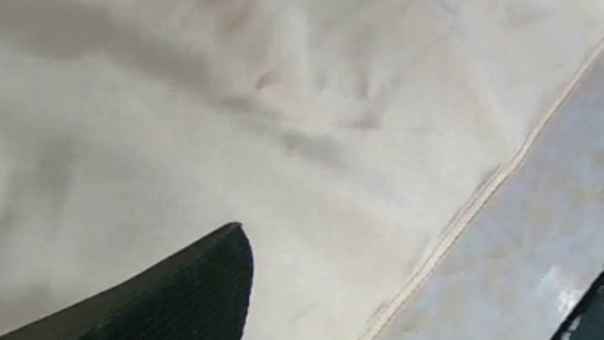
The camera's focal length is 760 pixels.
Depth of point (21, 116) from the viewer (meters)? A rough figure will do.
I'd estimate 0.26 meters.
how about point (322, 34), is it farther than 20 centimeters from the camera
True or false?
True
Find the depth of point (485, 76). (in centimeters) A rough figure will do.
Roughly 35 centimeters.
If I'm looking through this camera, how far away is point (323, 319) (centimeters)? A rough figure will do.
Roughly 30 centimeters.
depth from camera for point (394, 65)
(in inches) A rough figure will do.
Maybe 13 inches.
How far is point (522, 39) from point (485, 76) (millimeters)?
About 34 millimeters apart.
